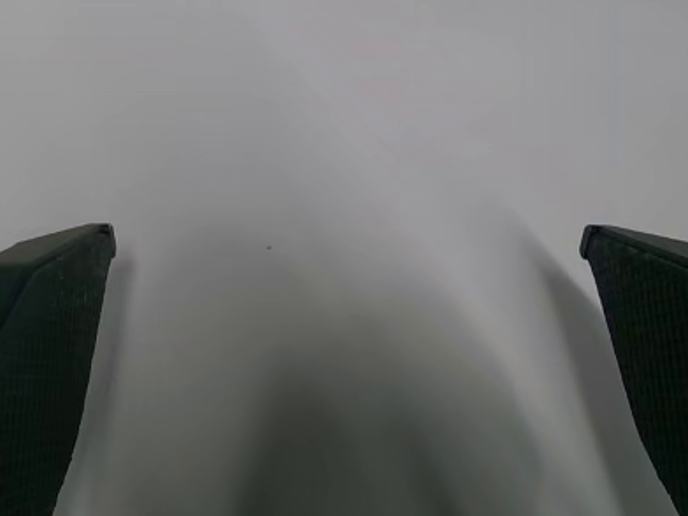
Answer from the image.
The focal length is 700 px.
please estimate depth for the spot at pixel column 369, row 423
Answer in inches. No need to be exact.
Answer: 4in from the camera.
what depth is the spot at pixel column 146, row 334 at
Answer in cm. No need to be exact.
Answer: It's 11cm away.
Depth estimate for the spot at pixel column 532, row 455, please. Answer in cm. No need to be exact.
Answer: 11cm, roughly.
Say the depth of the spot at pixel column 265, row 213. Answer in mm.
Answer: About 134mm from the camera.
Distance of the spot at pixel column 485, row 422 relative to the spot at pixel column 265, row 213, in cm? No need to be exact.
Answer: Roughly 6cm in a straight line.
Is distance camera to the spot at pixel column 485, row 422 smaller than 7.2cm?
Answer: No
